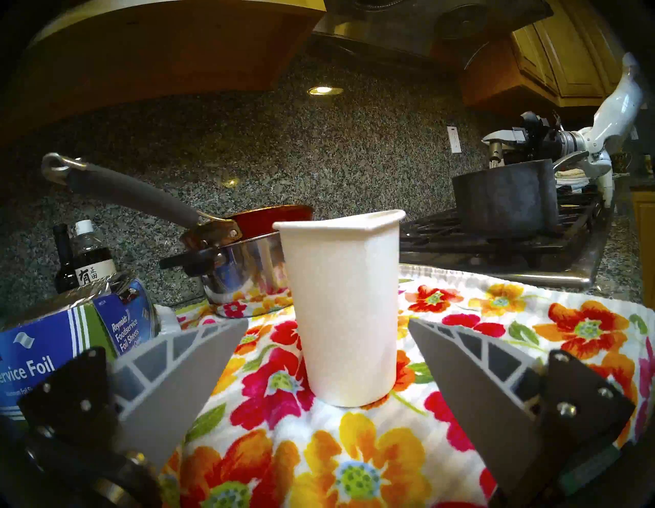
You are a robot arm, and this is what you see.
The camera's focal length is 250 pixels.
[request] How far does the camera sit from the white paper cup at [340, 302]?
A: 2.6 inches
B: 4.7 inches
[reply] B: 4.7 inches
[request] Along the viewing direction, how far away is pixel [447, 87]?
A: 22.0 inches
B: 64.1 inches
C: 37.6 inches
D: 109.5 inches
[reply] C: 37.6 inches
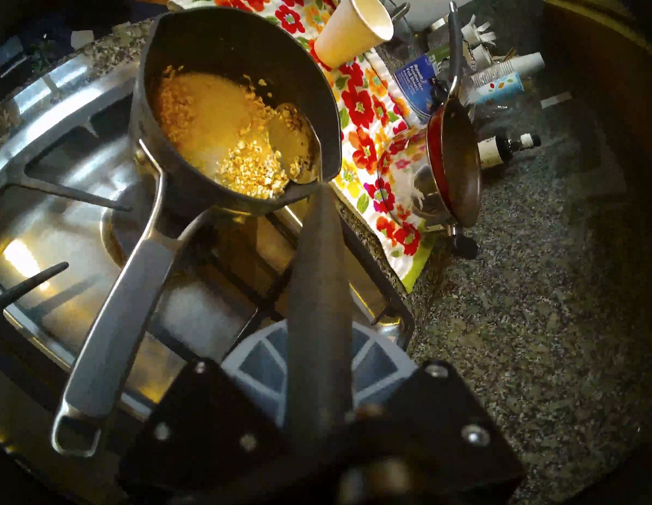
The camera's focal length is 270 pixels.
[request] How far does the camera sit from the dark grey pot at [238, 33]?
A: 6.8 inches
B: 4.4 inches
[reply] A: 6.8 inches
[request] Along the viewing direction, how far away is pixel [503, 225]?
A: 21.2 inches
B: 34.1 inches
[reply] A: 21.2 inches
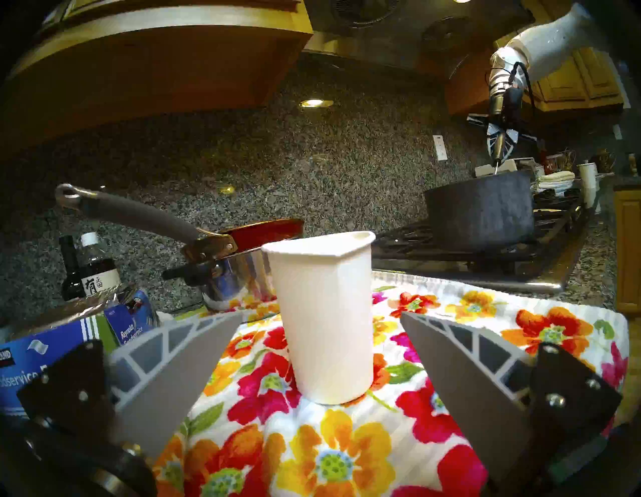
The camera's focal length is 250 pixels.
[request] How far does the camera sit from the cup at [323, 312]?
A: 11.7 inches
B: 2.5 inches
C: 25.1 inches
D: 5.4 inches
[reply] D: 5.4 inches
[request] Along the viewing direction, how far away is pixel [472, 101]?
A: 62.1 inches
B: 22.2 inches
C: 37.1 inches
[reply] C: 37.1 inches
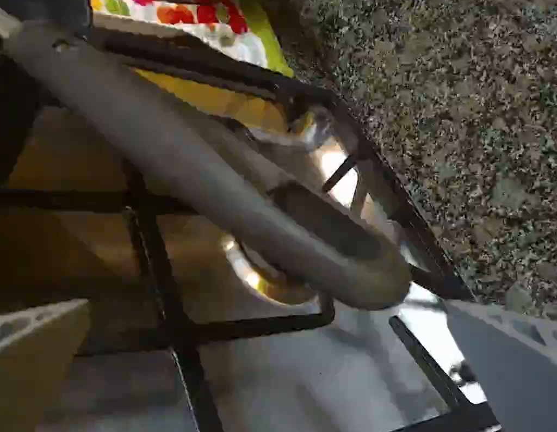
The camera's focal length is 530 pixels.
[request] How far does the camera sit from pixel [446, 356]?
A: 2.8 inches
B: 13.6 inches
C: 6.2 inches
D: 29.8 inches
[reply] B: 13.6 inches
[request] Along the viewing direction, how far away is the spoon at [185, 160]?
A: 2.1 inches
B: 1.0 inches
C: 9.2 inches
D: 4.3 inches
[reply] D: 4.3 inches
